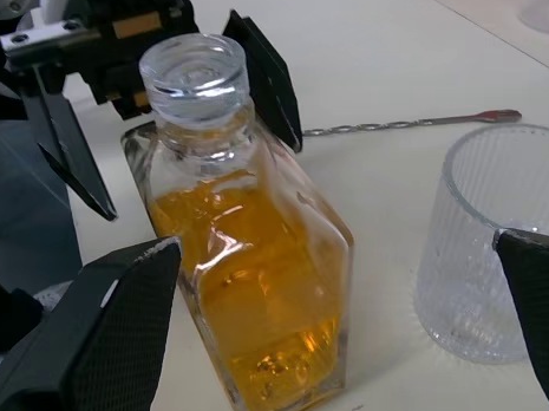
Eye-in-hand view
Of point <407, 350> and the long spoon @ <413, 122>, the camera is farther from the long spoon @ <413, 122>.
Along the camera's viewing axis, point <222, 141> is 138 mm out.
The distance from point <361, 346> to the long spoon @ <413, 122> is 180 mm.
